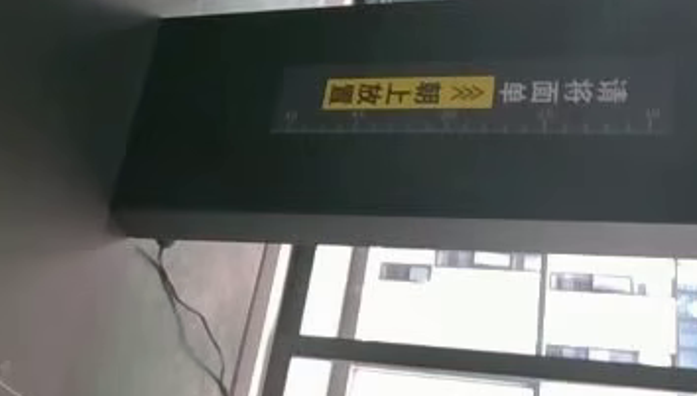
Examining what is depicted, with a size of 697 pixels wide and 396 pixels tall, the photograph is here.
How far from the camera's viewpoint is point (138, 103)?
1.706 ft

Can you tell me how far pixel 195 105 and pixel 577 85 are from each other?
0.209 meters

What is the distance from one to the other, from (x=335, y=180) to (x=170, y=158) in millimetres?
100

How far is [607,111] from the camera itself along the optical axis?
464 mm

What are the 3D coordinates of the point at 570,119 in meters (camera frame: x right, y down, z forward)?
(0.107, -0.038, 0.465)

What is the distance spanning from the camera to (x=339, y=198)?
465mm

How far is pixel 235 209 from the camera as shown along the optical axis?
472 millimetres

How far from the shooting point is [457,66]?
19.47 inches

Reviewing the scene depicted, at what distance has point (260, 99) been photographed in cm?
50.6

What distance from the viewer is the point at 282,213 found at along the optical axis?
1.529ft

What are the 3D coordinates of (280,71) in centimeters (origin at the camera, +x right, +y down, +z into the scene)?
(-4.2, -7.4, 51.4)

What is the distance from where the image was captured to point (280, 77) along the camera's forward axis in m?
0.511

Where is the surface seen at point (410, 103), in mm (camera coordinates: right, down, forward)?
(30, -50, 487)

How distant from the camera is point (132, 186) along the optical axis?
49.1 centimetres
